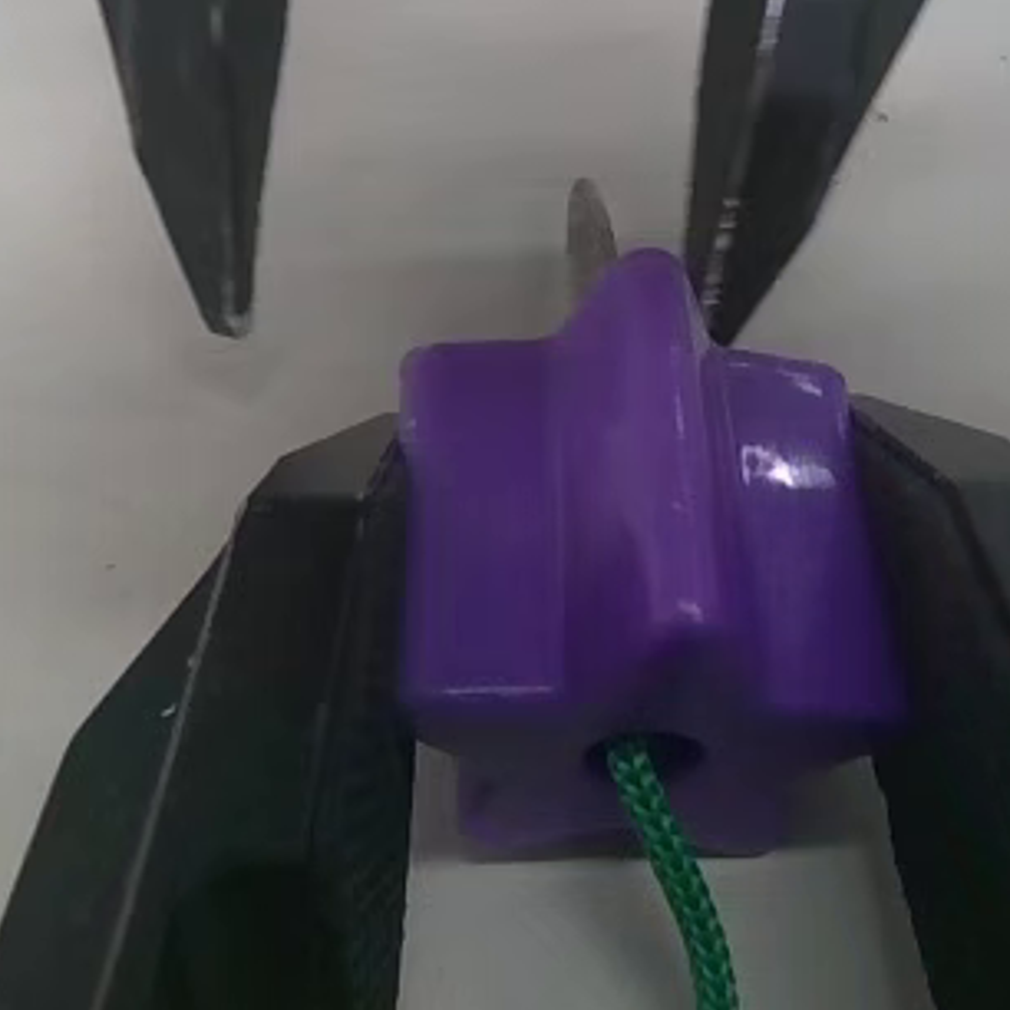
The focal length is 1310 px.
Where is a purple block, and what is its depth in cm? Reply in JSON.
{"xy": [645, 569], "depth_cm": 7.2}
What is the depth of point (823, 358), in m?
0.12
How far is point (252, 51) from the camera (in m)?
0.10
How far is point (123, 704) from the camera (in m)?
0.07
